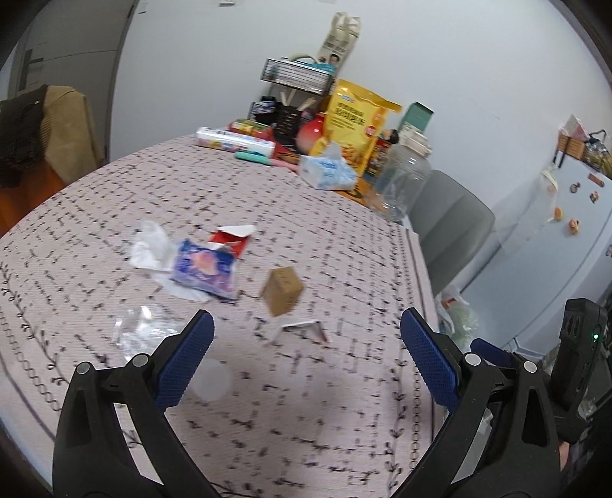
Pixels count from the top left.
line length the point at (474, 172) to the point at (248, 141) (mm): 961
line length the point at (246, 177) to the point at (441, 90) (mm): 879
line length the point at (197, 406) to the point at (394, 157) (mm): 569
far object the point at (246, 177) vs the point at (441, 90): point at (441, 90)
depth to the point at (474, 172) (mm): 828
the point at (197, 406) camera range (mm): 144
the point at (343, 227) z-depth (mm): 446
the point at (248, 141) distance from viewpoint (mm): 525
